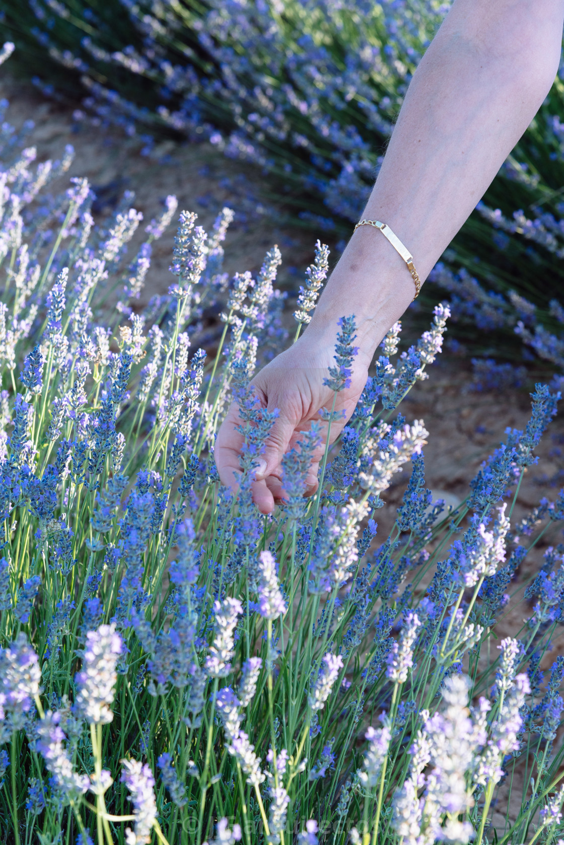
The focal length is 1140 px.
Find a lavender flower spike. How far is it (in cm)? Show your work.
Position in the image: (98, 674)
Edges: (92, 723), (105, 625)
Size in pixels = sqrt((105 - 92)**2 + (723 - 625)**2) = 99 px
True size ~ 4.8 cm
Depth = focal length * true size / size in pixels = 1140 * 4.8 / 99 = 55.3 cm
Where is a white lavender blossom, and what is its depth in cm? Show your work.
Position in the image: (503, 732)
Edges: (483, 785), (525, 674)
Size in pixels = sqrt((525 - 483)**2 + (785 - 674)**2) = 119 px
True size ~ 6.2 cm
Depth = focal length * true size / size in pixels = 1140 * 6.2 / 119 = 59.4 cm
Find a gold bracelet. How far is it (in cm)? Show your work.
Position in the image: (398, 249)
Edges: (372, 220), (420, 291)
Size in pixels = sqrt((420 - 372)**2 + (291 - 220)**2) = 86 px
True size ~ 6.3 cm
Depth = focal length * true size / size in pixels = 1140 * 6.3 / 86 = 83.5 cm
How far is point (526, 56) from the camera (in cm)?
82.9
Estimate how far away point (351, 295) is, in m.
0.82
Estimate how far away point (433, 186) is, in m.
0.83
